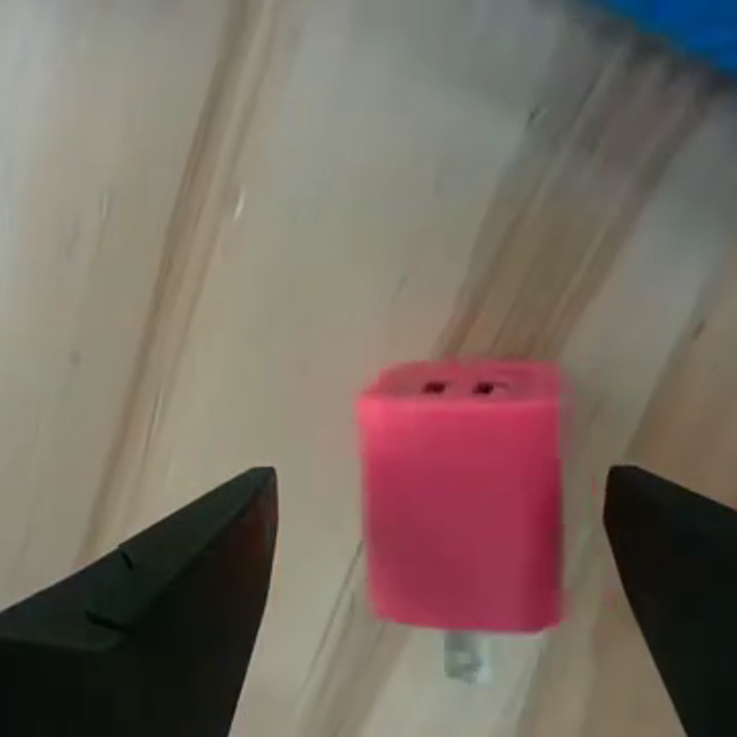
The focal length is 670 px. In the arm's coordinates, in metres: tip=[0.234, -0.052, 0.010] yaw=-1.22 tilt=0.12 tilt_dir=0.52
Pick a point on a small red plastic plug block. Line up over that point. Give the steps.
Small red plastic plug block: at (463, 492)
Where the gripper would land: (446, 489)
Offset right in the picture ~ 0.002 m
Offset up in the picture ~ 0.002 m
Picture right, in the arm's axes = (cos(yaw), sin(yaw)) = (cos(-1.22), sin(-1.22)) = (0.344, -0.939)
Picture up, in the arm's axes = (-sin(yaw), cos(yaw)) = (0.939, 0.344)
Move = offset right * picture right + offset up * picture up = 0.002 * (0.344, -0.939) + 0.002 * (0.939, 0.344) = (0.003, -0.001) m
Goal = tip + move = (0.234, -0.052) + (0.003, -0.001) = (0.237, -0.053) m
Distance to move = sqrt(0.003**2 + (-0.001)**2) = 0.003 m
Lined up before moving (within 0.02 m)? 0.003 < 0.02, so yes
